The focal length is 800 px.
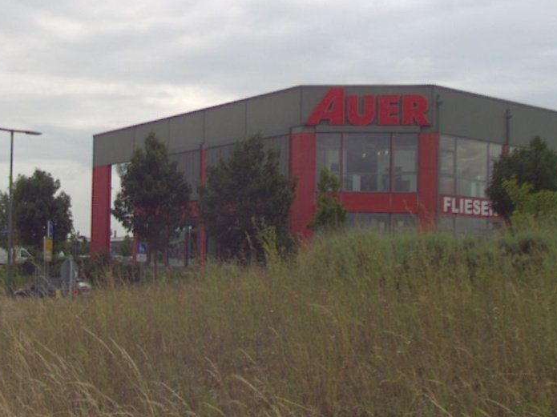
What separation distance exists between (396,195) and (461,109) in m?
6.63

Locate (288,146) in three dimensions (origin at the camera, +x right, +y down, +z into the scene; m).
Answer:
(0.38, -3.56, 48.91)

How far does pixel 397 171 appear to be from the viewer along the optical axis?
5065 centimetres

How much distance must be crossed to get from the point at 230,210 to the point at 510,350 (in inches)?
1437

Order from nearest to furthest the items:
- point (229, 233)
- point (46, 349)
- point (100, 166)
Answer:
point (46, 349) → point (229, 233) → point (100, 166)

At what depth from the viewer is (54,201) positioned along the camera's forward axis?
55.7 m

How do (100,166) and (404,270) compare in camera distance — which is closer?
(404,270)

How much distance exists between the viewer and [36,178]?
5594 cm

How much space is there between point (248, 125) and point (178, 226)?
9091 mm

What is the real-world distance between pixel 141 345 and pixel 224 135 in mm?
45813

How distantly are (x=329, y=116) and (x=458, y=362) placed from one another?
1662 inches

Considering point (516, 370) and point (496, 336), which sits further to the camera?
point (496, 336)

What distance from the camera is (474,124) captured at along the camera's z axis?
169ft

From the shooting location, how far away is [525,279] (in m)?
8.34

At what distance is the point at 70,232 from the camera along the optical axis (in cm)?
5563

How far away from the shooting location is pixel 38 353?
28.6 ft

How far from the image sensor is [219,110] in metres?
53.4

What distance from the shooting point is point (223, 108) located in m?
53.2

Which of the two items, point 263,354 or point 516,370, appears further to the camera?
point 263,354

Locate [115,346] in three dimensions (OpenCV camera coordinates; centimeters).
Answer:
(-160, 134, 777)

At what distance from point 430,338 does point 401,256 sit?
2.64 m

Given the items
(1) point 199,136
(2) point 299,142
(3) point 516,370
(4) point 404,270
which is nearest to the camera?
(3) point 516,370

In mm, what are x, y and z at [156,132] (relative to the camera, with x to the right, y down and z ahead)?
(-8946, -5467, 58768)
